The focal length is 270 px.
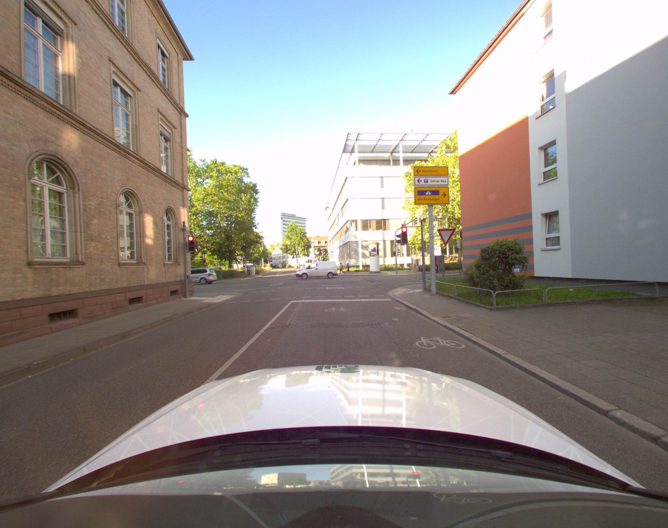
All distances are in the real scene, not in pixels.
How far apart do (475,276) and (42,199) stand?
13.2 metres

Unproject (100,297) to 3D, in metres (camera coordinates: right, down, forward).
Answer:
(-7.34, 1.04, 8.43)

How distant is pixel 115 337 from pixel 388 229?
44918 millimetres

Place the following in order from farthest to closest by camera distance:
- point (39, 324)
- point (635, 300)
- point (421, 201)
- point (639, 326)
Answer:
point (421, 201)
point (635, 300)
point (39, 324)
point (639, 326)

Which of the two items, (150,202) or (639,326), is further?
(150,202)

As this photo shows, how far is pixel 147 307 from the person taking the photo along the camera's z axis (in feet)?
35.1

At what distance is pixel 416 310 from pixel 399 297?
264 centimetres

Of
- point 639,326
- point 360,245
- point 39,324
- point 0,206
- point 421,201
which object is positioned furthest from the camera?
point 360,245

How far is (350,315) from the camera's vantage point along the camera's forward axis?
8128 mm

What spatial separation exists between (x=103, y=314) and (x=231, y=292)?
27.2 feet

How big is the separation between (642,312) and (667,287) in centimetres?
289

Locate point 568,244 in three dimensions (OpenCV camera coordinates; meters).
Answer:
(8.98, -0.73, 10.24)

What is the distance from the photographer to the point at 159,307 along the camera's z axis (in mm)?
10647

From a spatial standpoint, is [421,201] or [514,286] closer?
[514,286]

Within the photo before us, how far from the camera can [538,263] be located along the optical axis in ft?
38.1

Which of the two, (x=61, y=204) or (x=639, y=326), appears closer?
(x=639, y=326)

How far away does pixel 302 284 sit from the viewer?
65.0 ft

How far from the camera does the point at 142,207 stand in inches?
429

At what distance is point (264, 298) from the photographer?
13.2 metres

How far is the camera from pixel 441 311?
8.08 metres

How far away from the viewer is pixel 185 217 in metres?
14.6

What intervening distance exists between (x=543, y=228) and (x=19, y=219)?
1698 cm

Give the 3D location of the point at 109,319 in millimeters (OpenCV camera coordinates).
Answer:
(-7107, 1730, 8466)
